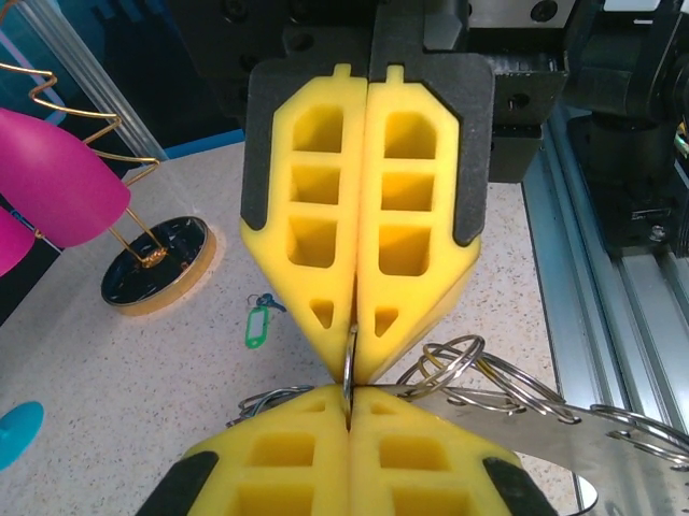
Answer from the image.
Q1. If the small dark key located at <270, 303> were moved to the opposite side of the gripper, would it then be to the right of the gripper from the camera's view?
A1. yes

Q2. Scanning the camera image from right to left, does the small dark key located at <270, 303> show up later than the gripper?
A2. yes

